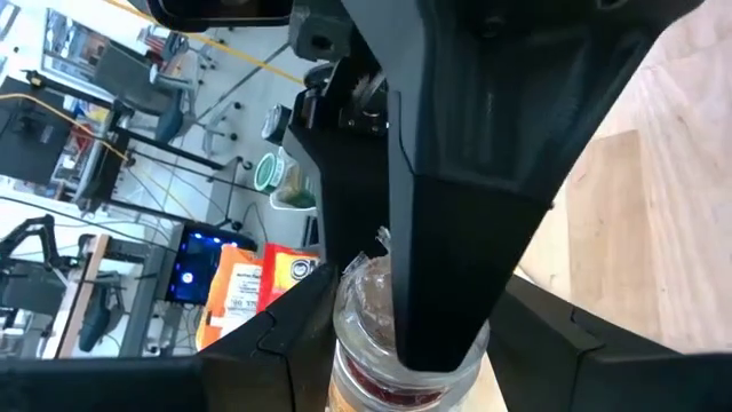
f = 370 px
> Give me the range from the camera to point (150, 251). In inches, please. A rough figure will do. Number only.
100
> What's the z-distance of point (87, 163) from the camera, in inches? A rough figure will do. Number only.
102
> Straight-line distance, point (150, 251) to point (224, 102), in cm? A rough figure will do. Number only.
202
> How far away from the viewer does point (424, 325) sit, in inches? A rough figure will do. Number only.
3
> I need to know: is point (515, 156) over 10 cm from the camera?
No
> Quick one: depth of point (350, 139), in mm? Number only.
151
